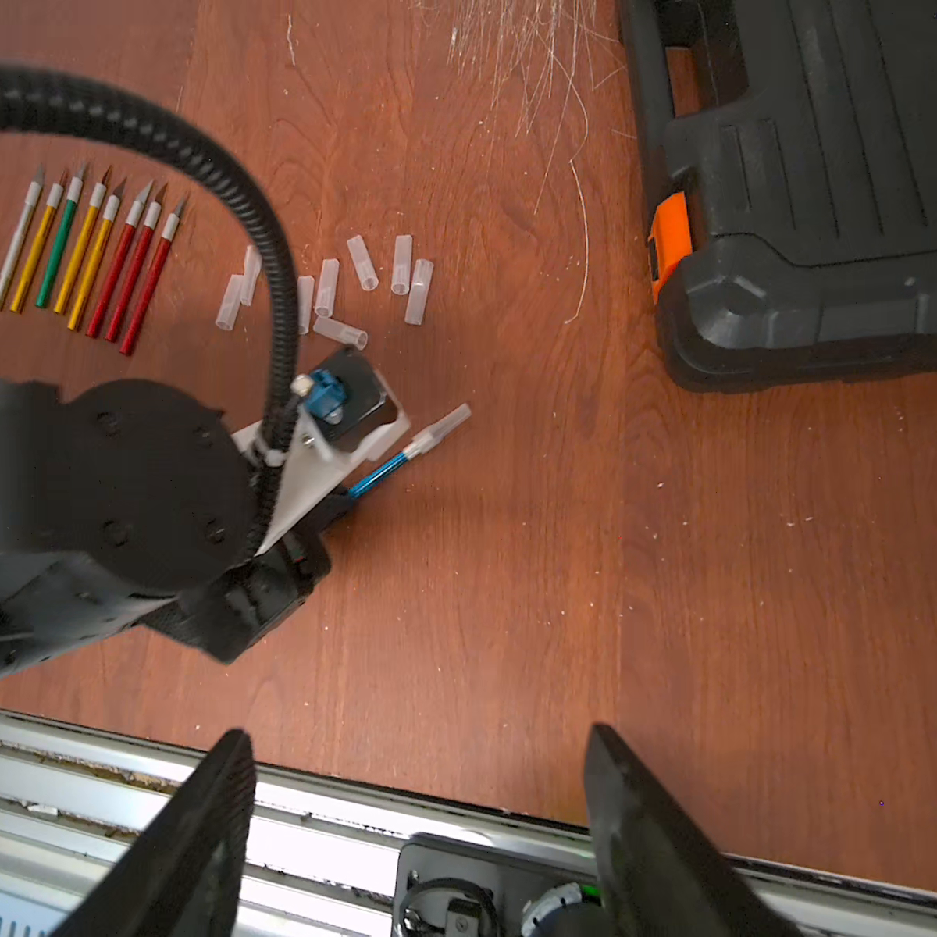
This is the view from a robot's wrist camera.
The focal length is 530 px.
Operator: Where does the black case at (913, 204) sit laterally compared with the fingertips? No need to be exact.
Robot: right: 0.22 m
